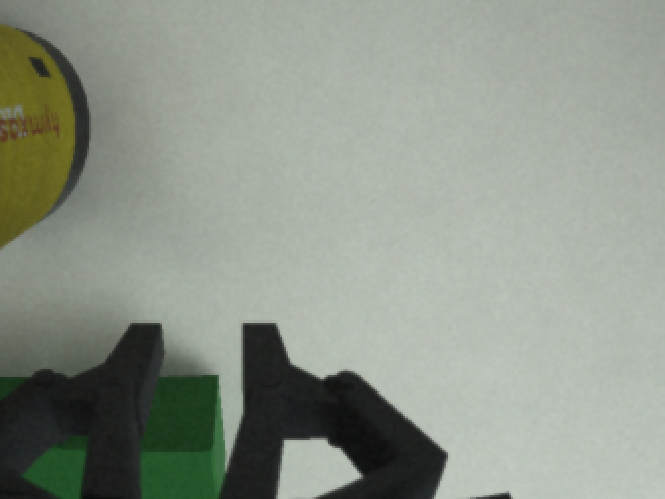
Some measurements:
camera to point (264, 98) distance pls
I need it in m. ~0.139 m.
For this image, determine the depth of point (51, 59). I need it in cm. ~10.8 cm.
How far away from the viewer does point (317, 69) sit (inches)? ~5.5 in.
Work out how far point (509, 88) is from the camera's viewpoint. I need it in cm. ~15.2 cm.
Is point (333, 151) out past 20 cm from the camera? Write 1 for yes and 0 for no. 0
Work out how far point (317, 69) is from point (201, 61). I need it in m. ~0.035 m.
